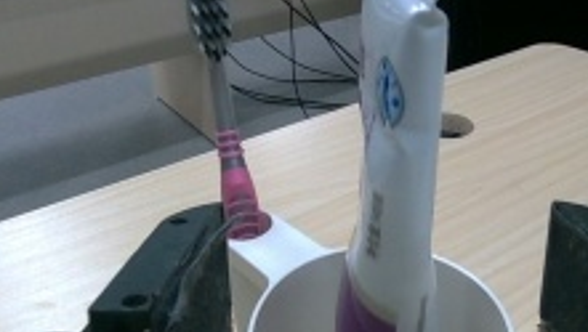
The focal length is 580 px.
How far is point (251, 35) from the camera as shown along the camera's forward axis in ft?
5.710

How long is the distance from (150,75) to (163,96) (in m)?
0.305

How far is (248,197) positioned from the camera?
0.668ft

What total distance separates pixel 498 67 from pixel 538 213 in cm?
26.5

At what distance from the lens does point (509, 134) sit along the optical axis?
1.493 ft

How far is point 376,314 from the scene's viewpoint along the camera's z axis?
0.418 feet

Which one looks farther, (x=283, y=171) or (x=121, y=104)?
(x=121, y=104)

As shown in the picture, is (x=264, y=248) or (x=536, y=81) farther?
(x=536, y=81)

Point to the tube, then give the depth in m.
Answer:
(392, 203), 0.109 m

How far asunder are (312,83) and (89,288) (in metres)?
1.903

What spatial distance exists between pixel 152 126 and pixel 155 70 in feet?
0.793

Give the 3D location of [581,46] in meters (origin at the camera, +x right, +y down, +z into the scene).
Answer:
(0.649, -0.271, 1.269)

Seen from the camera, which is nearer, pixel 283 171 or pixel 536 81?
pixel 283 171

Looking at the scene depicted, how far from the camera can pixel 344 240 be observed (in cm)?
35.2

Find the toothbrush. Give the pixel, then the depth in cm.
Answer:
(219, 83), 19.5 cm

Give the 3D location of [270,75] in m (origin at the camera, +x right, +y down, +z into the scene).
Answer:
(-0.088, -0.349, 2.290)

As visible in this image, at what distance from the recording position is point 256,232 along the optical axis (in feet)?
0.661

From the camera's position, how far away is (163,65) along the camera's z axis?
204.9 centimetres

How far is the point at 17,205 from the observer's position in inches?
64.82
